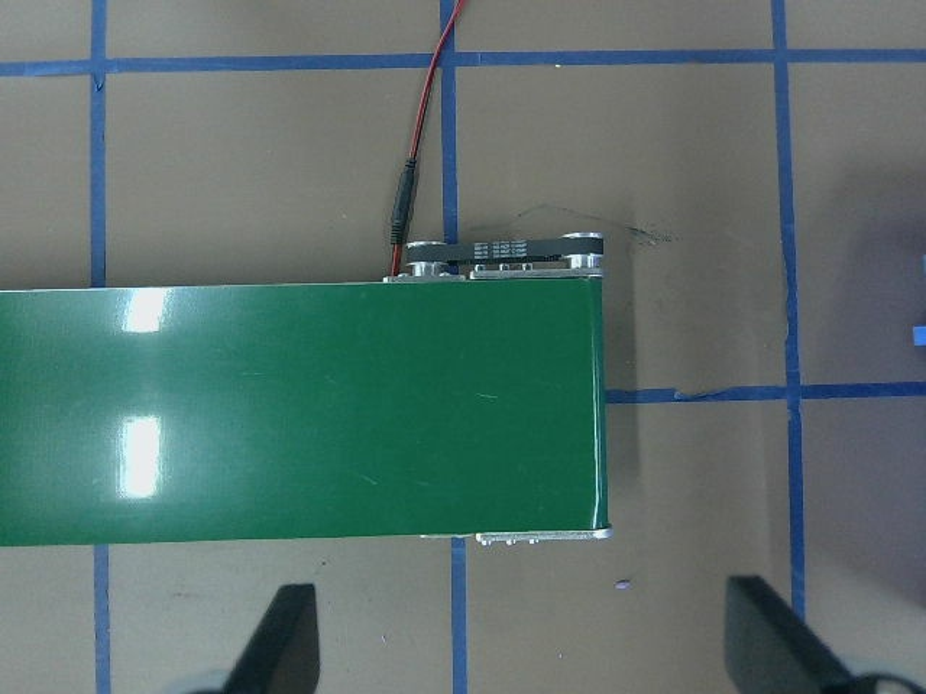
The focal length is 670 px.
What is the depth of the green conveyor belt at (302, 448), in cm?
39.6
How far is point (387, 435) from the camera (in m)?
0.398
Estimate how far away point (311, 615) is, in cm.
14.0
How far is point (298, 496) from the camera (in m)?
0.395
